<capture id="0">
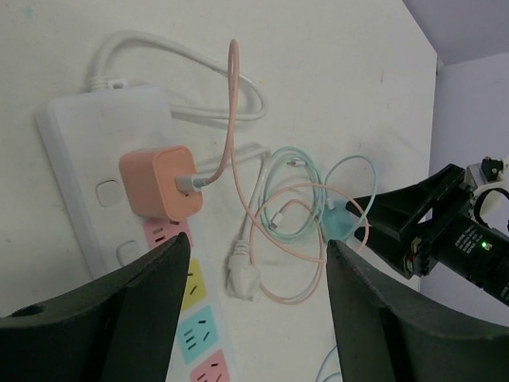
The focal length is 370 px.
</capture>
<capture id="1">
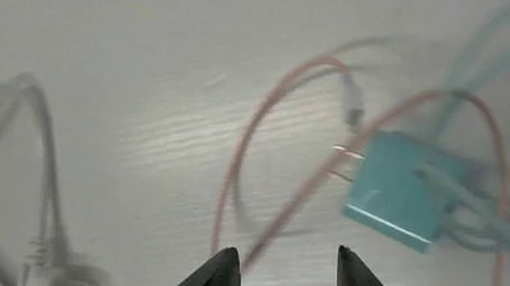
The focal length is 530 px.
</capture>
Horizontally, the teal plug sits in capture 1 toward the right.
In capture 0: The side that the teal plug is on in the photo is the right.
